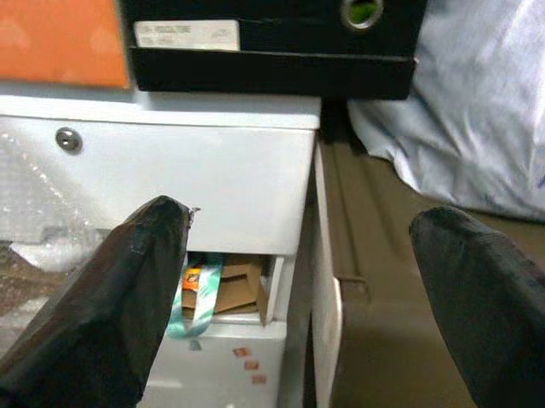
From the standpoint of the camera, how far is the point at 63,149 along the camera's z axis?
313 mm

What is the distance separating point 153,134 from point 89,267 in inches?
10.61

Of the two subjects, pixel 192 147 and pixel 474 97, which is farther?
pixel 192 147

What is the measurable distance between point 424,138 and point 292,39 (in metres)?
0.148

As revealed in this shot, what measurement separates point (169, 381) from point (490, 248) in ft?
1.918

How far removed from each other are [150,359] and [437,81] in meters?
0.303

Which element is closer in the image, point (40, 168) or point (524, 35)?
point (524, 35)

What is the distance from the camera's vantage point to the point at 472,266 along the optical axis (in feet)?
0.235

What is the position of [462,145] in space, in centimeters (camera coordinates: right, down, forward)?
(15.3, -4.5, 27.5)

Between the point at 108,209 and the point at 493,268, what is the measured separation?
35.4cm

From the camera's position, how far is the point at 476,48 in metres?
0.262

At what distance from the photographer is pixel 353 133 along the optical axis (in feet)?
1.221

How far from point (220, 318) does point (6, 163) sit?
0.956 feet

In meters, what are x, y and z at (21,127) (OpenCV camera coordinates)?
(-0.222, -0.065, 0.301)

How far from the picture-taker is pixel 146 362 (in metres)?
0.071

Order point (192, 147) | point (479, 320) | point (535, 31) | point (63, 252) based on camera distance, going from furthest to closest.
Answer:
point (63, 252)
point (192, 147)
point (535, 31)
point (479, 320)

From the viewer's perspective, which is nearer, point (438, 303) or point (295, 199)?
point (438, 303)

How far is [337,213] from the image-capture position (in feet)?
0.815

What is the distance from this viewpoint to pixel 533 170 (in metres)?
0.251

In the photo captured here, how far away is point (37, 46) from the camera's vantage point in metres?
0.259

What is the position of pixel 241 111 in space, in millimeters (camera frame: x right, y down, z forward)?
(-28, -78, 299)

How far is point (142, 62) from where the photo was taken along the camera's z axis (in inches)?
10.29

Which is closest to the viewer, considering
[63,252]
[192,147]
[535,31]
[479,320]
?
[479,320]
